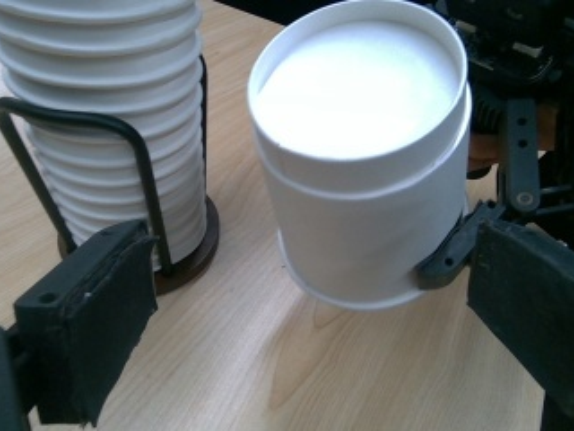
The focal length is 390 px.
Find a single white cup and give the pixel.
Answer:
(361,153)

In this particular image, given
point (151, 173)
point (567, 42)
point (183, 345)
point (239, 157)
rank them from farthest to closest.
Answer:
point (239, 157), point (183, 345), point (151, 173), point (567, 42)

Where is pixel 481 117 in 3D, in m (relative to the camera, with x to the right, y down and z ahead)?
(0.081, -0.041, 0.165)

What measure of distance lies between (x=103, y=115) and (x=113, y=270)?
0.336 ft

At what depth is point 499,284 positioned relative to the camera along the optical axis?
85 mm

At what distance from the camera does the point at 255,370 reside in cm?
22.1

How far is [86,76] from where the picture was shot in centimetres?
14.6

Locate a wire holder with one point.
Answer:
(153, 194)

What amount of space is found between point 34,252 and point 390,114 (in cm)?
25.1

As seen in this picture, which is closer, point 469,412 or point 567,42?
point 567,42

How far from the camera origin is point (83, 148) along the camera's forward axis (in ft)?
0.560

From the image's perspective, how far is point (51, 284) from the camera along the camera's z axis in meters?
0.067

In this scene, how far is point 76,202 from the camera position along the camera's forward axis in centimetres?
19.8

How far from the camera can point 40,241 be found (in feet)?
0.860

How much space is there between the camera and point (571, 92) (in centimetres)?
15.6

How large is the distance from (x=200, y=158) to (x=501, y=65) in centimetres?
15.4

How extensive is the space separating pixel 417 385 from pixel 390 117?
174mm

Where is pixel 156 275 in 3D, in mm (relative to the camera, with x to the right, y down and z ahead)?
(-82, 38, 243)

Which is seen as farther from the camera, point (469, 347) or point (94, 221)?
point (469, 347)
